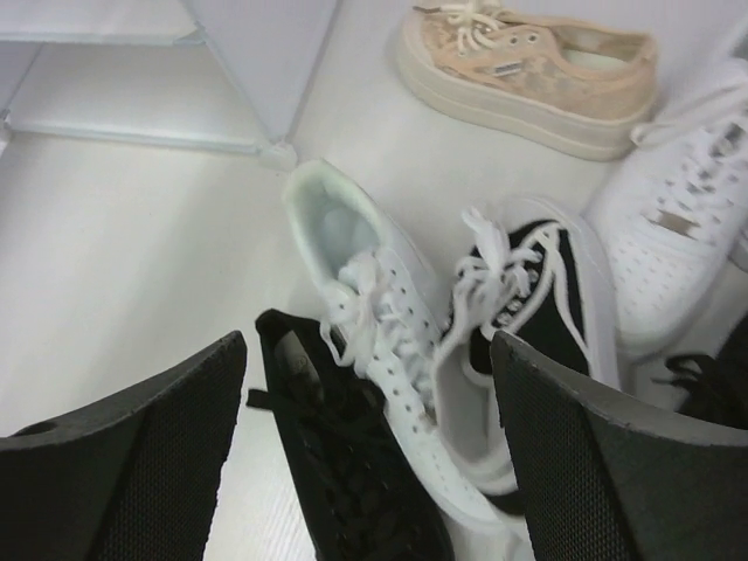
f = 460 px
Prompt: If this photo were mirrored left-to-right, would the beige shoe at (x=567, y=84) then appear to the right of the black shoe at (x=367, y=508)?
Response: no

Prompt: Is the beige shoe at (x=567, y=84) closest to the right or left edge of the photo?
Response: right

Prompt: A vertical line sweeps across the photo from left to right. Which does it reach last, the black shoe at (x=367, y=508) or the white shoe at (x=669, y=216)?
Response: the white shoe

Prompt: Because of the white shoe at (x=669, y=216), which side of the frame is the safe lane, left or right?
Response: left

